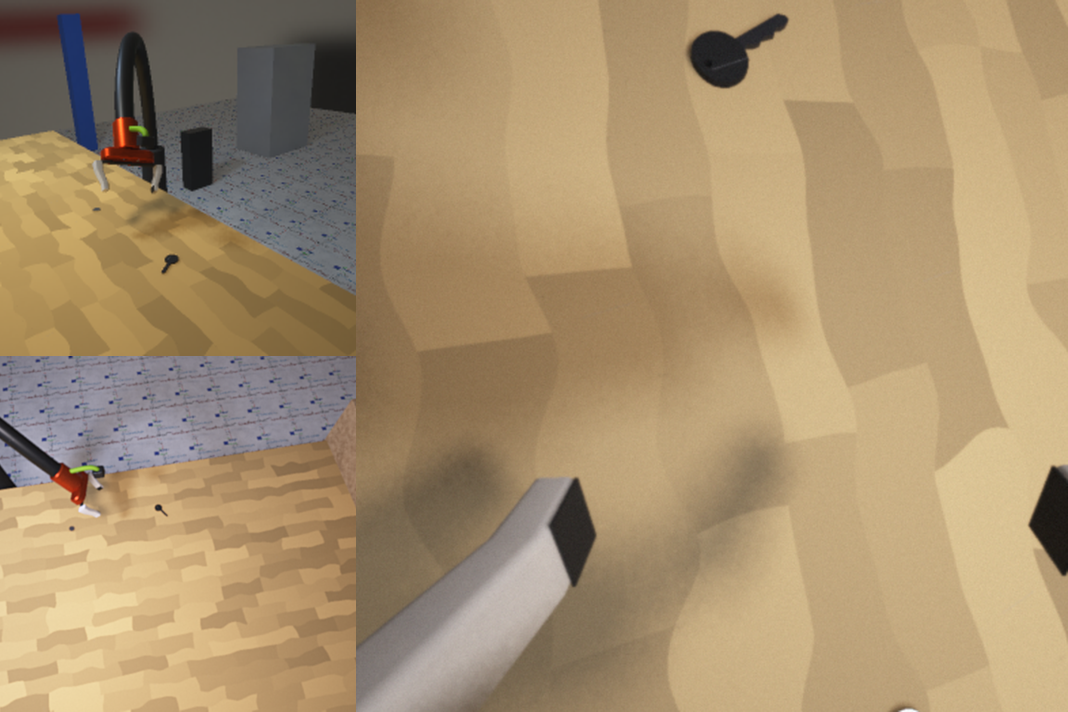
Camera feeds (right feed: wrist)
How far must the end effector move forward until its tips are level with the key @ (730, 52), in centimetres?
17.3 cm
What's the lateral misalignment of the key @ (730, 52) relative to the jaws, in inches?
Left by 1.0 in
